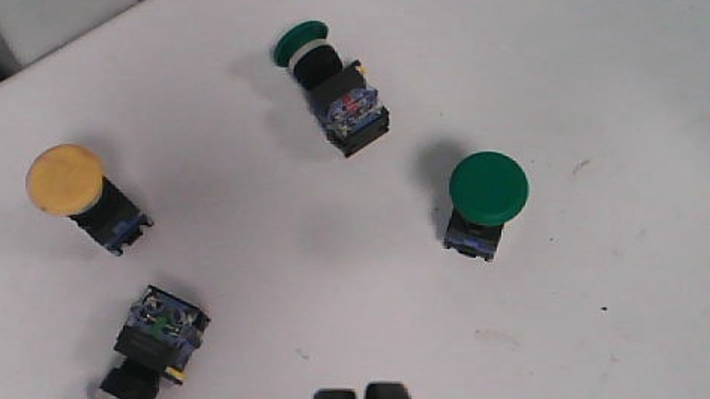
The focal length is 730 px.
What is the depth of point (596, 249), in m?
0.43
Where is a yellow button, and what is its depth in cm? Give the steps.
Position in the image: (65, 179)
Opposite edges: (27, 180), (102, 180)
Apparent size = 102 - 27 = 75 px
Real size ~ 3.7 cm
Distance = focal length * real size / apparent size = 730 * 3.7 / 75 = 36.0 cm
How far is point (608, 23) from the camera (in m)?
0.47
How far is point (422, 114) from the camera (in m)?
0.46
